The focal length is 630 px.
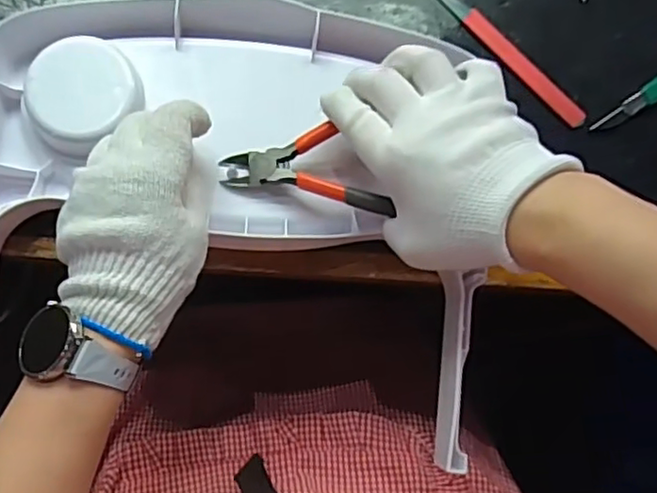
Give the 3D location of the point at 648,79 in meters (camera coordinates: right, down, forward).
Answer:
(0.218, -0.113, 0.482)

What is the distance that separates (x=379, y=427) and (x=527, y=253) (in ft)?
0.74

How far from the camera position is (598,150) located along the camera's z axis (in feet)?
1.56

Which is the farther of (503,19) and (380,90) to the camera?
(503,19)

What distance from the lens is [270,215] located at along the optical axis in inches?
16.16

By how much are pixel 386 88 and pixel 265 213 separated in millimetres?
106

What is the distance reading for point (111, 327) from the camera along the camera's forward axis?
31.3 cm

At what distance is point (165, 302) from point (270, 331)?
0.35m

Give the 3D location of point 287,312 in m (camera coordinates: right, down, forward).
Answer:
(-0.046, 0.073, 0.679)

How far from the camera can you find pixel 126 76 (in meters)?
0.40

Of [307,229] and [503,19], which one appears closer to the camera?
[307,229]

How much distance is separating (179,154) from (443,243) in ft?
0.49

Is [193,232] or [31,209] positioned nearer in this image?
[193,232]

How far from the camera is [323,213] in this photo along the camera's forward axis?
0.42 meters

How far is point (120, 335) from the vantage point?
315 mm

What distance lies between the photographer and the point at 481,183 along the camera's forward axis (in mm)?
336

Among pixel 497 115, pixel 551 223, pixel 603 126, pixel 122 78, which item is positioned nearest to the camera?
pixel 551 223

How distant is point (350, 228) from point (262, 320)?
0.29 m

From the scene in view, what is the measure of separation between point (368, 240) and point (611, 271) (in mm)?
146

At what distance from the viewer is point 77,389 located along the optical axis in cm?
30.0

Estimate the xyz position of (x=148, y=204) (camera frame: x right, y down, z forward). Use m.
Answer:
(-0.095, -0.022, 0.322)

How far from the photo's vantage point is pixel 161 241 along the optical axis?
32.4 cm

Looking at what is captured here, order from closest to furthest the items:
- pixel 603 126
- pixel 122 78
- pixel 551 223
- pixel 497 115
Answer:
pixel 551 223
pixel 497 115
pixel 122 78
pixel 603 126
